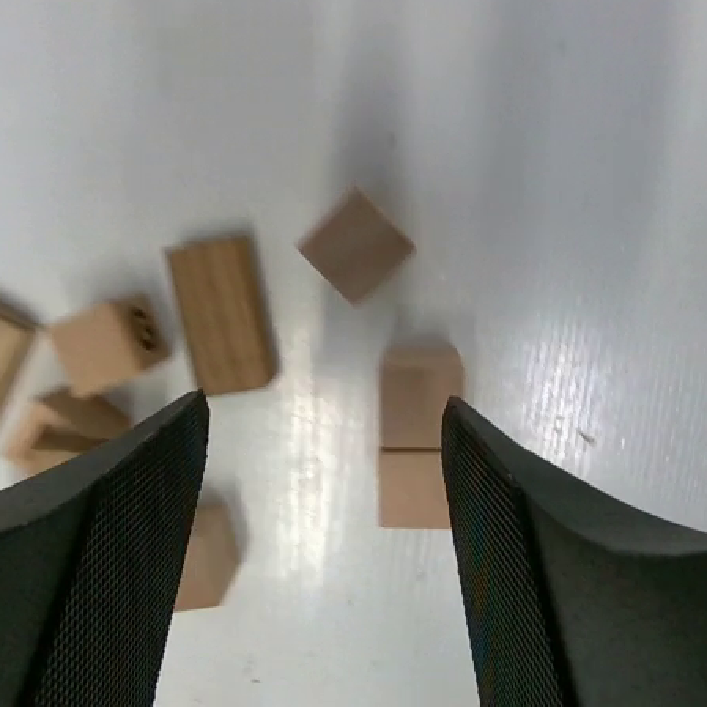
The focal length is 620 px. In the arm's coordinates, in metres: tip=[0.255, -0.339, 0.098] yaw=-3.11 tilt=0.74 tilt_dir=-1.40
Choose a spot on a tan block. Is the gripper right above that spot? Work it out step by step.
Tan block: at (356, 246)
Going straight down, the gripper lands at: (362, 341)
Gap right in the picture ≈ 0.000 m
Gap up in the picture ≈ 0.038 m
Picture right, in the arm's axes = (cos(yaw), sin(yaw)) = (cos(-3.11), sin(-3.11)) = (-1.000, -0.032)
Picture up, in the arm's axes = (-sin(yaw), cos(yaw)) = (0.032, -1.000)
Move = gap right × picture right + gap up × picture up = 0.000 × (-1.000, -0.032) + 0.038 × (0.032, -1.000) = (0.001, -0.038) m
Target = tip + move = (0.255, -0.339) + (0.001, -0.038) = (0.256, -0.377) m
Distance to move = √(0.001² + (-0.038)²) = 0.038 m
Lined up (within 0.02 m)? 0.038 ≥ 0.02, so no
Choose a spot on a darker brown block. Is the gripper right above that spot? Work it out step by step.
Darker brown block: at (107, 344)
Going straight down, the gripper lands at: (362, 341)
Gap right in the picture ≈ -0.091 m
Gap up in the picture ≈ 0.001 m
Picture right, in the arm's axes = (cos(yaw), sin(yaw)) = (cos(-3.11), sin(-3.11)) = (-1.000, -0.032)
Picture up, in the arm's axes = (-sin(yaw), cos(yaw)) = (0.032, -1.000)
Move = gap right × picture right + gap up × picture up = -0.091 × (-1.000, -0.032) + 0.001 × (0.032, -1.000) = (0.091, 0.002) m
Target = tip + move = (0.255, -0.339) + (0.091, 0.002) = (0.346, -0.337) m
Distance to move = √(0.091² + 0.002²) = 0.091 m
Lined up (within 0.02 m)? 0.091 ≥ 0.02, so no
